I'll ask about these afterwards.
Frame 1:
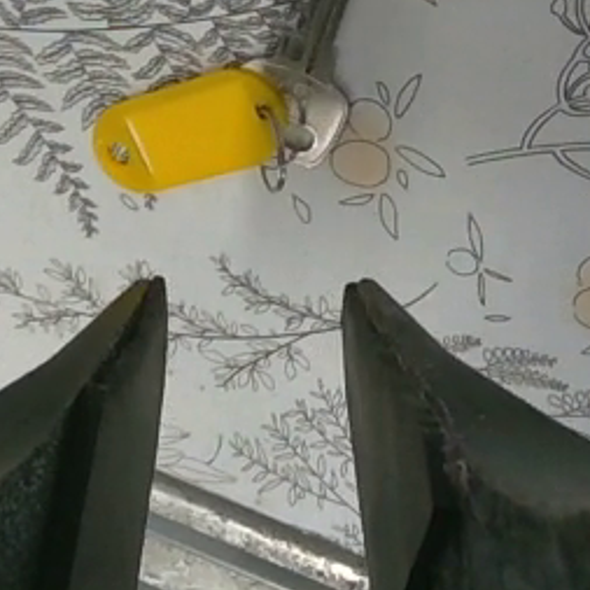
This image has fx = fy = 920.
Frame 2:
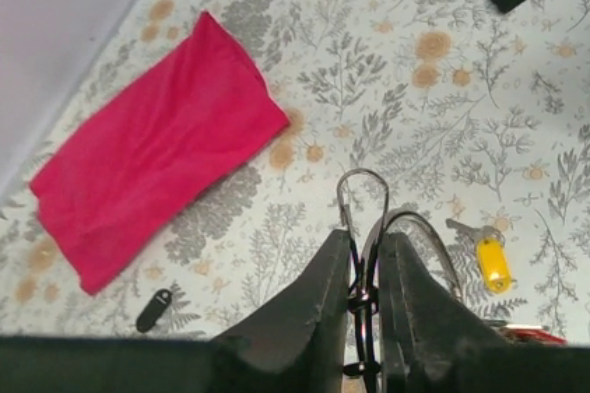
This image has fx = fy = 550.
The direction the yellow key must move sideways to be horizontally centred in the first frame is right.
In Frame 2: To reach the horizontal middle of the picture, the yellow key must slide left.
